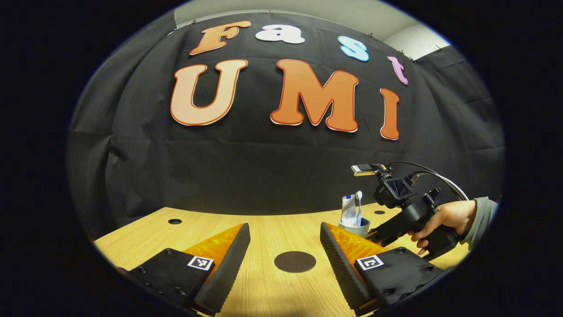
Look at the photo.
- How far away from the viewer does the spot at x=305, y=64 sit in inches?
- 19.3 inches
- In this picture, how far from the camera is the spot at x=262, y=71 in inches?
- 18.5 inches
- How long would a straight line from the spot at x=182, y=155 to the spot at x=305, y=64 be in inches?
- 25.3 inches
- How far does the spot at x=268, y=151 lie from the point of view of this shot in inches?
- 20.9 inches
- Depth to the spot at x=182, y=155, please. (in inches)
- 18.6 inches
